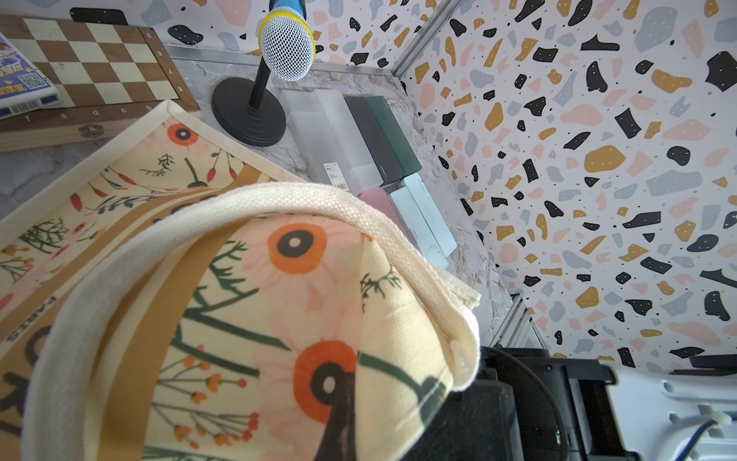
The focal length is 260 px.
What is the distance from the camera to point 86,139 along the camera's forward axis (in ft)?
0.961

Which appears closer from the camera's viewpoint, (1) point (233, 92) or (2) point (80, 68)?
(2) point (80, 68)

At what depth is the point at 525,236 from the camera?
0.723 metres

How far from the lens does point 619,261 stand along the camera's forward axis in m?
0.617

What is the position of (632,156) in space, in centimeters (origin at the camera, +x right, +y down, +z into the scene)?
(56.8, -16.8, 54.6)

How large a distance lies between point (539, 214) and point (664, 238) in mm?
230

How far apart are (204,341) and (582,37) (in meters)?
0.795

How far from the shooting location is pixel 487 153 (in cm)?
71.2

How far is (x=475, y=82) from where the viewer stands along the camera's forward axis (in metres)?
0.671

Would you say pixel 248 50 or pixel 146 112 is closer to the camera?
pixel 146 112

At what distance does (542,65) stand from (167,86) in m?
0.727

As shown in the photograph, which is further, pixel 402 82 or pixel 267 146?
pixel 402 82

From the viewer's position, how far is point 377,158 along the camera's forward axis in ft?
1.798

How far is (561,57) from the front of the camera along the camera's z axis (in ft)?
1.843

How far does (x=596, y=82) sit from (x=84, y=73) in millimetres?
851

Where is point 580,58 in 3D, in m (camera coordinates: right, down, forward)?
(0.456, -0.360, 0.544)

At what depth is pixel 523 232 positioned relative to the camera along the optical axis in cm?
72.4

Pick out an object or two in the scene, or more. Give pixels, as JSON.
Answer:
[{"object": "rope handle", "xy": [255, 194]}]
